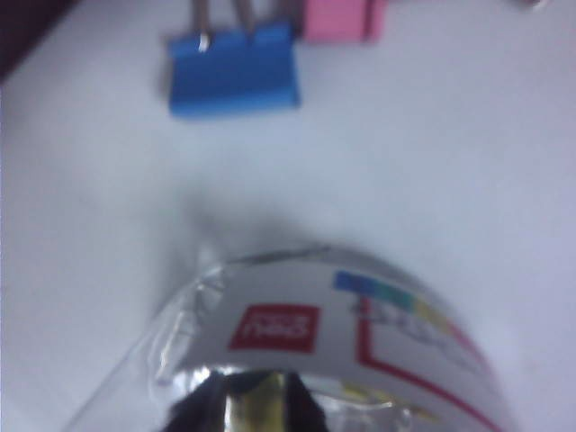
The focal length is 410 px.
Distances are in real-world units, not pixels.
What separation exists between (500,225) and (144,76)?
0.085 m

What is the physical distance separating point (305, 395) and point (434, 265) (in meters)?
0.041

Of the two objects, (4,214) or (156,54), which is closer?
(156,54)

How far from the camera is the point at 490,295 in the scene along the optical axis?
9.7 centimetres

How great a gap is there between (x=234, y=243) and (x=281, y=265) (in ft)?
0.044

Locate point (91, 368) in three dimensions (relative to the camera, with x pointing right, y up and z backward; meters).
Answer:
(-0.061, -0.045, -0.122)

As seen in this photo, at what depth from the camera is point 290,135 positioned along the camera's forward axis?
0.090m

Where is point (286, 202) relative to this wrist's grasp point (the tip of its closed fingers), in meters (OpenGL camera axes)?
(0.007, 0.041, -0.001)

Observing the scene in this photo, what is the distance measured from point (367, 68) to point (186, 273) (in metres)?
0.066

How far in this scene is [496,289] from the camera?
0.096 m

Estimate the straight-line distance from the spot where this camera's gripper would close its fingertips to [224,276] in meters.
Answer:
0.026

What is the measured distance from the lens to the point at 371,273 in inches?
3.71

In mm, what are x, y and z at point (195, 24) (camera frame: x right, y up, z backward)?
(-20, 39, -82)

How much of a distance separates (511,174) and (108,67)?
9.0 cm

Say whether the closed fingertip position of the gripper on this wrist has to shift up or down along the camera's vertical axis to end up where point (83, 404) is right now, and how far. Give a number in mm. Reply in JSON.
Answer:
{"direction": "down", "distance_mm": 20}

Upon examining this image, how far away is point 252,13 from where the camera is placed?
0.264ft

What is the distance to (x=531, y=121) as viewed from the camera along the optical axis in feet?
0.270

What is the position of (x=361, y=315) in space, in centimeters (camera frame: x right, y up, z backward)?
(1.3, -1.9, -8.0)

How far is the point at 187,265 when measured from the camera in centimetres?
10.5

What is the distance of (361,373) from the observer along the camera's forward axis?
7.1 centimetres

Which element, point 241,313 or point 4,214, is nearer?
point 241,313

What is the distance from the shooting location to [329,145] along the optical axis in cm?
9.0

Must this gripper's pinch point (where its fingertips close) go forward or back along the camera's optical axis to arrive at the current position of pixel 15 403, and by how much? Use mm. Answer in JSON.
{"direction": "forward", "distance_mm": 37}

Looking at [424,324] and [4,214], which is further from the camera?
[4,214]
